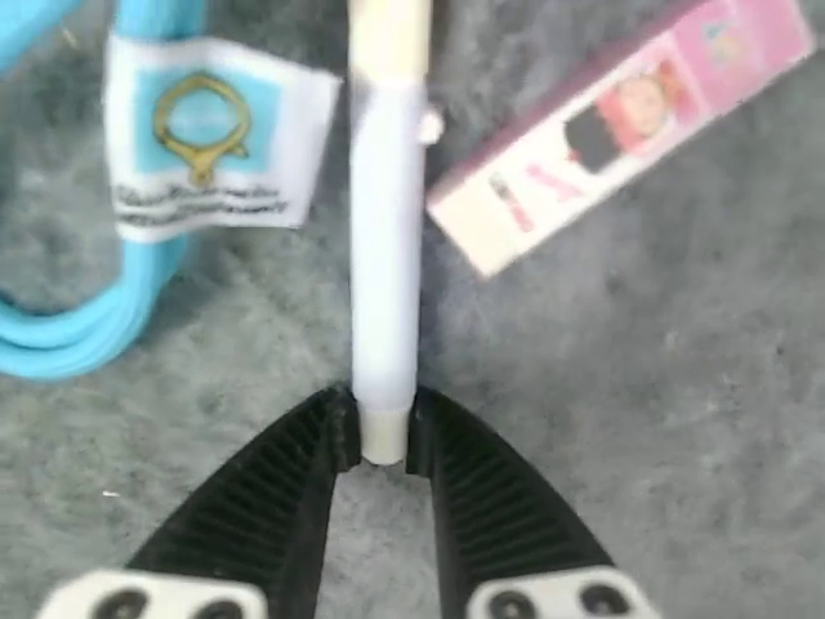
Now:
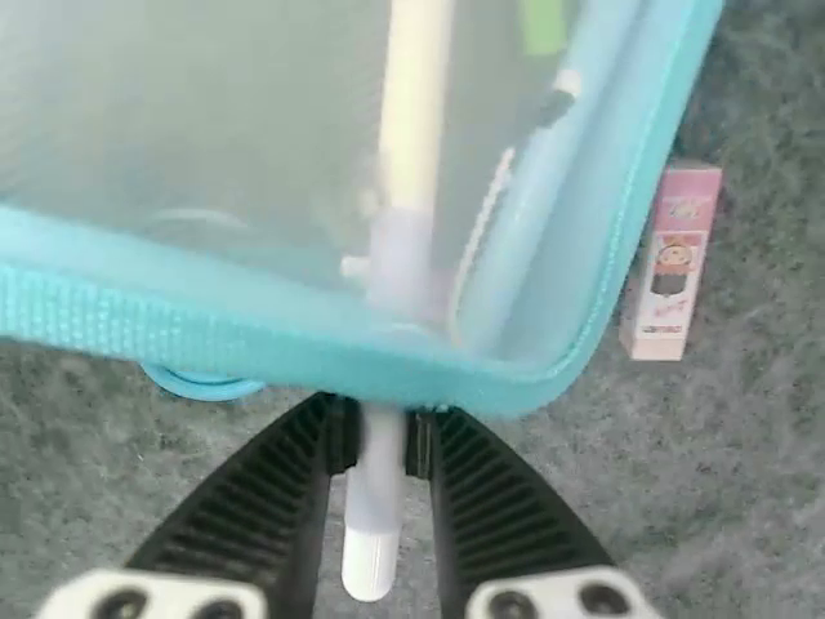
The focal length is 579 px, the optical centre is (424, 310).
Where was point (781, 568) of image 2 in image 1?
out of view
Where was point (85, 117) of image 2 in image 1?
out of view
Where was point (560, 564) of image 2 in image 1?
on the gripper
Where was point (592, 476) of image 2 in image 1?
[606, 534]
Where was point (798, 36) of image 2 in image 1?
out of view
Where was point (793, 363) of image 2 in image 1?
out of view
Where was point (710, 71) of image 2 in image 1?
out of view
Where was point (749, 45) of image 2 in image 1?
out of view
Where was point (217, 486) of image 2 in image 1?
on the gripper
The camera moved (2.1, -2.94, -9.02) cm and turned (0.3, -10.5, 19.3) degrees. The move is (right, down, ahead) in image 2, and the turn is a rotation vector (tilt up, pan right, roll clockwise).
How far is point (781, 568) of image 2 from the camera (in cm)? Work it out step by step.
In image 1: out of view, so can't triangulate
Depth ≈ 23.5 cm
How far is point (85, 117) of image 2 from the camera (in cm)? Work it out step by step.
In image 1: out of view, so can't triangulate
Depth ≈ 15.9 cm
